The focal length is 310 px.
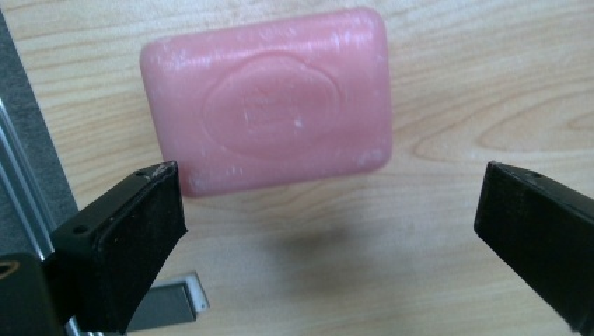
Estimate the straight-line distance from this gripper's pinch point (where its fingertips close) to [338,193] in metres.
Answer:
0.02

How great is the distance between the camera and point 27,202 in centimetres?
13.3

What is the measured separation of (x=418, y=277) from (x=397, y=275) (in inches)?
0.41

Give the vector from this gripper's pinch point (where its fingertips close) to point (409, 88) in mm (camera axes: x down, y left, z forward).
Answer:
(-34, -35, 10)

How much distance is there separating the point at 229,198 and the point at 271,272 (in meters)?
0.04

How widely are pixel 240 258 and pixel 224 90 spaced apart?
8.0 centimetres

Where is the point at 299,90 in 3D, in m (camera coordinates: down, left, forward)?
(-0.024, -0.001, 0.095)

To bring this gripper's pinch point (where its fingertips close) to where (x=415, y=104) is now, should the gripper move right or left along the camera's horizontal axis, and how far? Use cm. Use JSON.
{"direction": "right", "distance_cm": 3.8}

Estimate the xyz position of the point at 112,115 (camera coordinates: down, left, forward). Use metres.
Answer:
(-0.021, 0.074, 0.122)

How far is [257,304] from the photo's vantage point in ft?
0.48

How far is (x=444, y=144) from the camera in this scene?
0.13 meters

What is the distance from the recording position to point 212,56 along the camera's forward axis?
9.2 centimetres

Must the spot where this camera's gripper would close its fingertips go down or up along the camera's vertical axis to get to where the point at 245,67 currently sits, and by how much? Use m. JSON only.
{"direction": "up", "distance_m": 0.032}

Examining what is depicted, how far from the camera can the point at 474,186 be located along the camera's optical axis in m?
0.13

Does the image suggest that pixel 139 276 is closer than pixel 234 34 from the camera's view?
Yes

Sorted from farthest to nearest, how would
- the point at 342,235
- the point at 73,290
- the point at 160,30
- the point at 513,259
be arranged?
the point at 342,235, the point at 160,30, the point at 513,259, the point at 73,290

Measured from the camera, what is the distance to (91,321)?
61 millimetres

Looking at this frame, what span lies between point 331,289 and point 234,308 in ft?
0.16

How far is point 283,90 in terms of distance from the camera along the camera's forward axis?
0.09 m

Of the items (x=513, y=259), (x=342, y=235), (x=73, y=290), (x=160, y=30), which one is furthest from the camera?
(x=342, y=235)

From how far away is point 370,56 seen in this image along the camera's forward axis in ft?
0.30

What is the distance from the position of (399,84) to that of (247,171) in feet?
0.23

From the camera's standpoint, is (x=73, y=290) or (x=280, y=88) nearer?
(x=73, y=290)

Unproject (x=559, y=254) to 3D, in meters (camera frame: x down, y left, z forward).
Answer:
(0.019, -0.058, 0.066)

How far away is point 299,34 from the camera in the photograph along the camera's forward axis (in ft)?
0.30

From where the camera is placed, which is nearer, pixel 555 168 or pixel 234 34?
pixel 234 34

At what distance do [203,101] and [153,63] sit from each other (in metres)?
0.02
